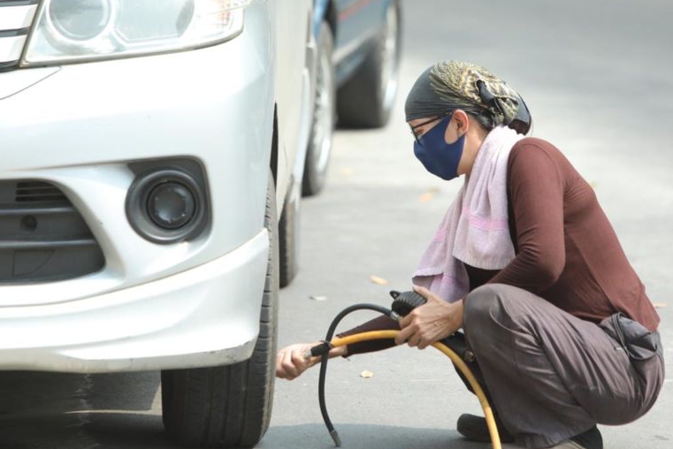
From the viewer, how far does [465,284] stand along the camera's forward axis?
7614 mm

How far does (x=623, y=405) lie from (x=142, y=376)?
82.9 inches

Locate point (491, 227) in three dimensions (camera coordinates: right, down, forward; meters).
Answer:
(0.36, 0.01, 7.27)

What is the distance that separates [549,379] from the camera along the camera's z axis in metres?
7.17

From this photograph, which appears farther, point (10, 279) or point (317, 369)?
point (317, 369)

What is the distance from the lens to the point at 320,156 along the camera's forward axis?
14514mm

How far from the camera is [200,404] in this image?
7.34m

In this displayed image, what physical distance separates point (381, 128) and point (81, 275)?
12.0 metres

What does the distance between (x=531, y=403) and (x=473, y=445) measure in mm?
547

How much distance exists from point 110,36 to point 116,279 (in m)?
0.52

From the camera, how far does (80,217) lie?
654cm

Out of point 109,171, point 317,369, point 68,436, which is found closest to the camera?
point 109,171

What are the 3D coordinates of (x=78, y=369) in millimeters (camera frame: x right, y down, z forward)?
(-552, 311, 6587)

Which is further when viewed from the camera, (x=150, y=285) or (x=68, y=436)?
(x=68, y=436)

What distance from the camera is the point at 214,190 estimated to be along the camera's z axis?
6.64 m

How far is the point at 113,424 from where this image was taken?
316 inches

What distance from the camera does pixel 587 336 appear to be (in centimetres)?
720

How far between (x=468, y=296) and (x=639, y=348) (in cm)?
45

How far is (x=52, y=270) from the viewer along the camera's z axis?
21.6 ft

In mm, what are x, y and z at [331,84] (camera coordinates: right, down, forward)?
(-25, -656, 14434)

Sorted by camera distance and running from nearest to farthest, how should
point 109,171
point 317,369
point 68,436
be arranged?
1. point 109,171
2. point 68,436
3. point 317,369

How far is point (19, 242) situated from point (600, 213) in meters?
1.60

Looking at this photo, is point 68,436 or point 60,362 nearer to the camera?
point 60,362
